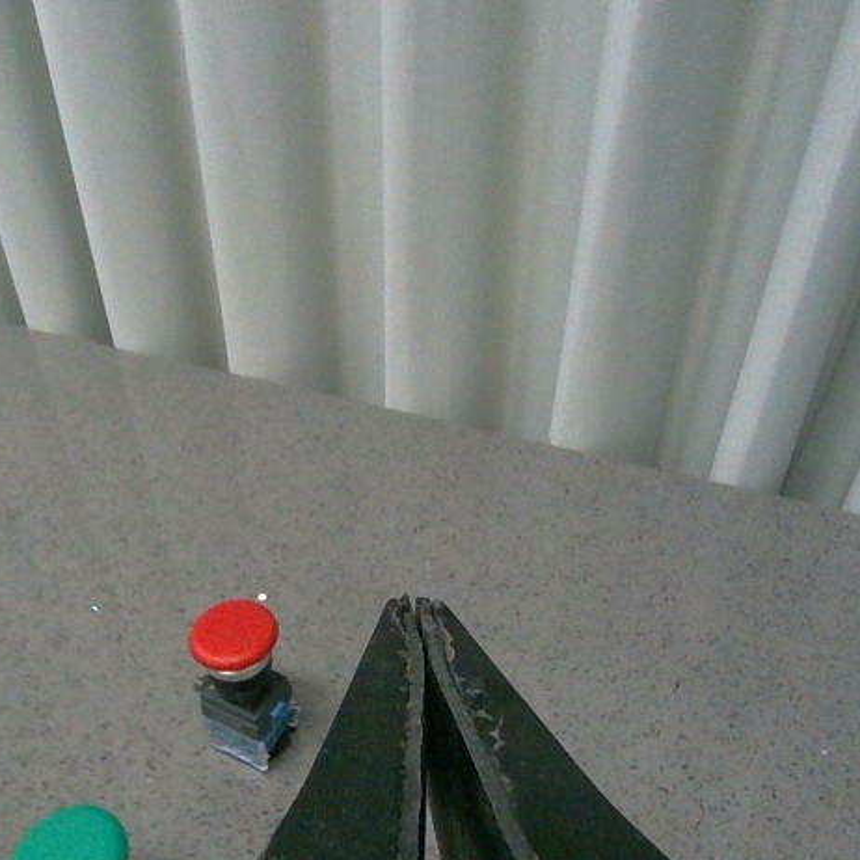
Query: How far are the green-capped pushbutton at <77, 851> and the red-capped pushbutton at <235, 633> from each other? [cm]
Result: About 10.2 centimeters apart.
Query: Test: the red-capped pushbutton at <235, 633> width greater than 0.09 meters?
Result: no
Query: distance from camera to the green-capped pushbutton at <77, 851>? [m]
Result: 0.241 meters from the camera.
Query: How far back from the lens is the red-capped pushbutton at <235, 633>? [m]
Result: Estimated at 0.316 meters.
